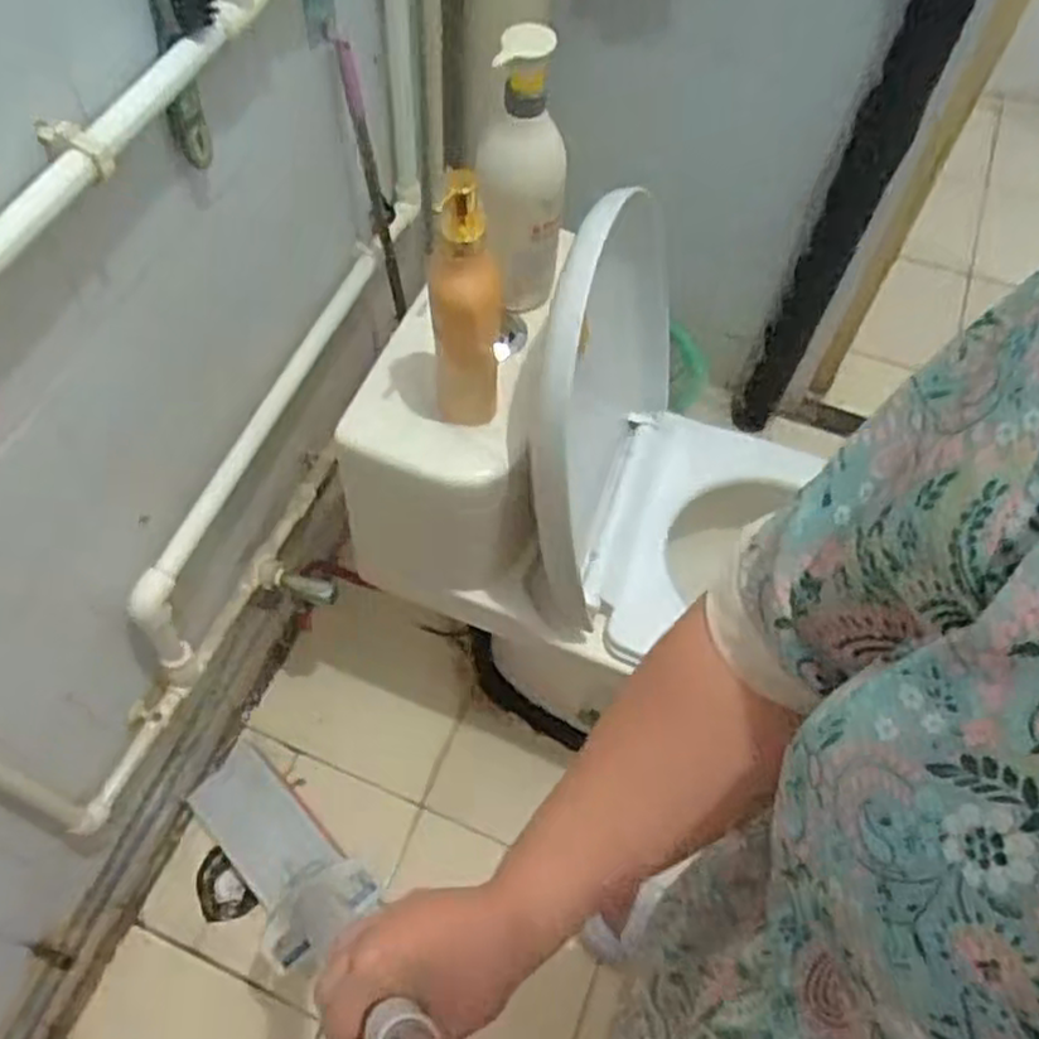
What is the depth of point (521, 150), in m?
0.75
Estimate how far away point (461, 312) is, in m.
0.70
